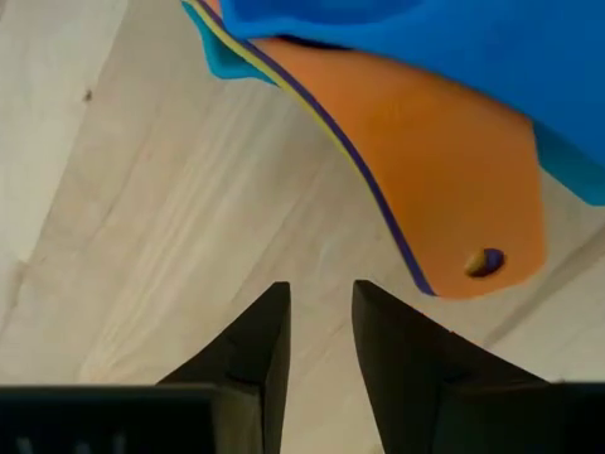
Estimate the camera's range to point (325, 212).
I'd estimate 16.0 centimeters.
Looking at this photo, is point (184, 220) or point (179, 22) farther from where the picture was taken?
Point (184, 220) is the farther one.
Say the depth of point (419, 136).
About 8.6 centimeters.
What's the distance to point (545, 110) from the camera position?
Depth: 8.1 centimeters.
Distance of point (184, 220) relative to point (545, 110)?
About 13.4 centimeters apart.
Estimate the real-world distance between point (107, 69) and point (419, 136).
That's roughly 13.1 centimeters.
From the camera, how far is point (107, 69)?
That's 15.7 centimeters.
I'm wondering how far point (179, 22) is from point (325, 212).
Straight line: 8.9 centimeters.
